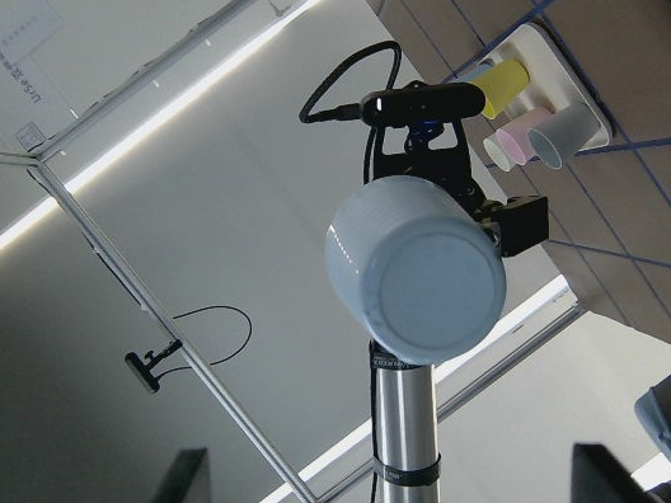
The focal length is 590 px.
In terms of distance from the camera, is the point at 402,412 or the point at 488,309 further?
the point at 402,412

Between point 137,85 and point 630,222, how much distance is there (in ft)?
3.886

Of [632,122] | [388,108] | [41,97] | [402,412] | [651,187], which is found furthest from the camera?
[41,97]

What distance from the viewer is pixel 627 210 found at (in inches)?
39.12

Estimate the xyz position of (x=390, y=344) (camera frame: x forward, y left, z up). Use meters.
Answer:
(0.281, -0.026, -0.044)

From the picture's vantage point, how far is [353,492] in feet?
5.351

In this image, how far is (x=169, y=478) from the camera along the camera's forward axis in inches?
5.15

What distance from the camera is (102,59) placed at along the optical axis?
105.44 inches

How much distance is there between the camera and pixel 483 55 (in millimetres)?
1087

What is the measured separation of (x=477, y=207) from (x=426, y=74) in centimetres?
118.9

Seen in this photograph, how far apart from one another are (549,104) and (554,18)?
205 mm

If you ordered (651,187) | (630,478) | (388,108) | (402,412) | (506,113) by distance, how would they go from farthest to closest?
(506,113) → (651,187) → (402,412) → (388,108) → (630,478)

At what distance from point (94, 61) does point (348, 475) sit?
83.71 inches

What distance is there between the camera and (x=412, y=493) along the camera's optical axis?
0.699 meters

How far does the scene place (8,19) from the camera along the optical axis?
2.647m

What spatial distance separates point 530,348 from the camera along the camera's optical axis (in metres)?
1.583

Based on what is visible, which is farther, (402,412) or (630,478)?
(402,412)

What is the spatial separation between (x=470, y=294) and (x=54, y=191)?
1.481 m

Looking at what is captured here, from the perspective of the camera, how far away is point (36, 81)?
8.797 ft

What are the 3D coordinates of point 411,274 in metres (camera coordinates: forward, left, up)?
(0.272, -0.035, -0.011)

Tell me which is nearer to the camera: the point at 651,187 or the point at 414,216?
the point at 414,216

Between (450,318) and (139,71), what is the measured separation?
1.426 metres

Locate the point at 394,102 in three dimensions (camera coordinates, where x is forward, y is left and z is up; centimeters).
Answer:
(41.2, -4.1, 10.4)
